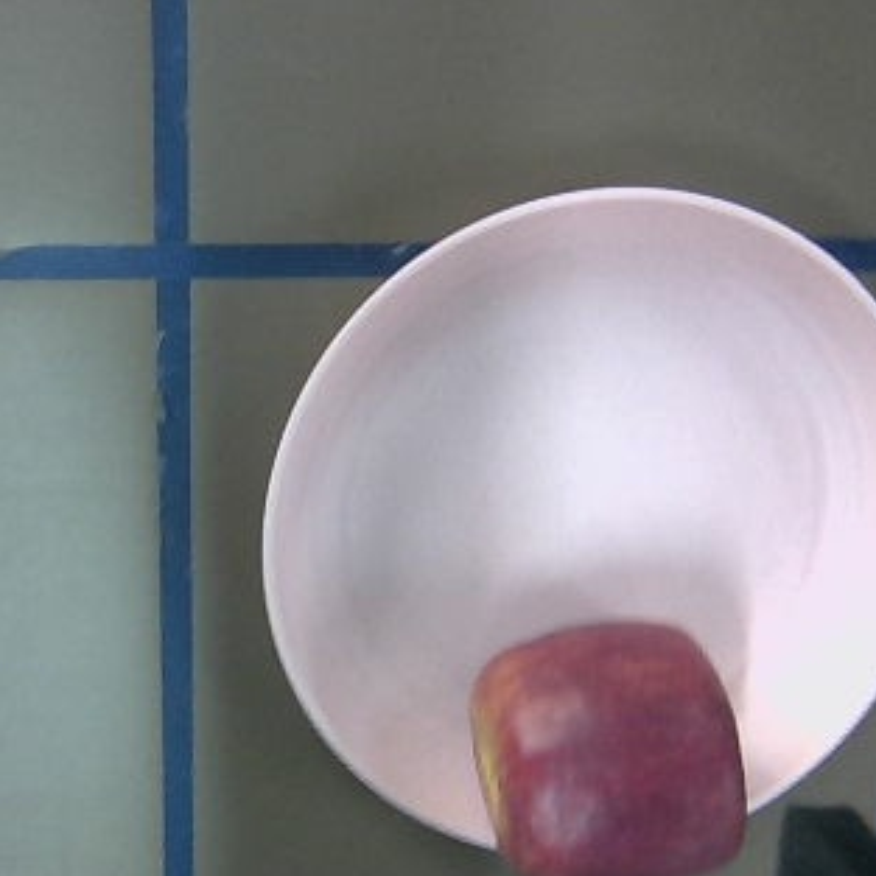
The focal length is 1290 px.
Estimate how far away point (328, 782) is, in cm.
40.8
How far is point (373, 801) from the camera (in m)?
0.410
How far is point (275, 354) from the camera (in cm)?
37.3
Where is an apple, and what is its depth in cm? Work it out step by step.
Location: (608, 745)
Edge pixels: (482, 778), (736, 736)
Size in the image = sqrt((736 - 482)**2 + (778 - 736)**2) = 257 px
True size ~ 7.1 cm
Distance from the camera = focal length * true size / size in the image = 1290 * 7.1 / 257 = 35.6 cm
